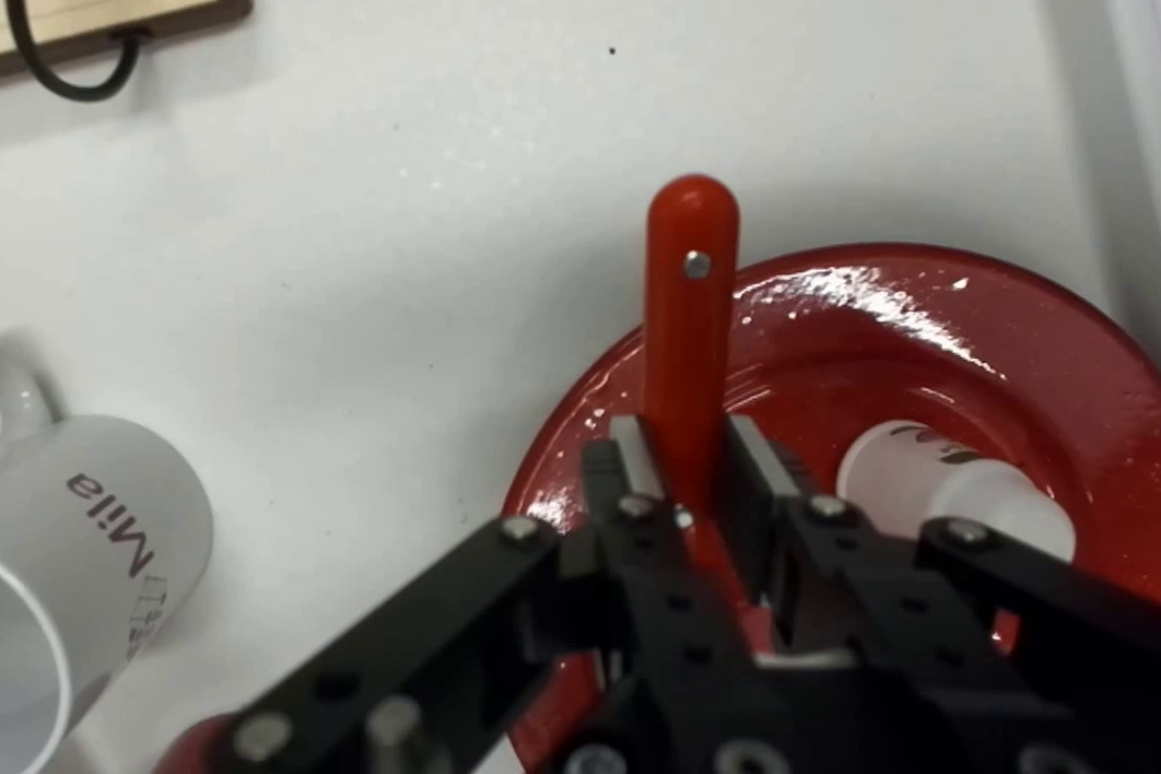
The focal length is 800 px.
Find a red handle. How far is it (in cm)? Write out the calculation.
Location: (689, 316)
Edge pixels: (644, 342), (728, 349)
Size in pixels = √((728 − 644)² + (349 − 342)²) = 84 px
Physical size ≈ 1.6 cm
Depth = focal length × physical size / size in pixels = 800 × 1.6 / 84 = 15.2 cm
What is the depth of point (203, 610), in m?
0.30
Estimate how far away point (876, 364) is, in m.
0.27
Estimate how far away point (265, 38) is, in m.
0.26
